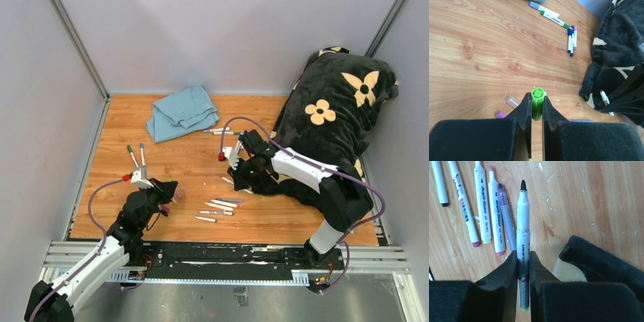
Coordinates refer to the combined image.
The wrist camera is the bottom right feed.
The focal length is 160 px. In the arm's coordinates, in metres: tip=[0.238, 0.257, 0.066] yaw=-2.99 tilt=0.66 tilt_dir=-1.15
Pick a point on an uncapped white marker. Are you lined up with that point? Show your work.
Uncapped white marker: at (523, 215)
Spot straight below the gripper: (534, 240)
Gap right in the image ≈ 0.009 m (measured in the arm's xy plane; from this camera angle, the point appears left of the landing spot)
Gap up in the image ≈ 0.042 m
Image right, in the arm's axes = (cos(yaw), sin(yaw)) = (cos(-2.99), sin(-2.99)) = (-0.989, -0.151)
Image up, in the arm's axes = (-sin(yaw), cos(yaw)) = (0.151, -0.989)
Move = gap right * image right + gap up * image up = 0.009 * (-0.989, -0.151) + 0.042 * (0.151, -0.989) = (-0.003, -0.043) m
New position = tip + move = (0.238, 0.257) + (-0.003, -0.043) = (0.235, 0.214) m
Distance to move = sqrt((-0.003)^2 + (-0.043)^2) = 0.043 m
Lined up (within 0.02 m)? 0.043 >= 0.02, so no
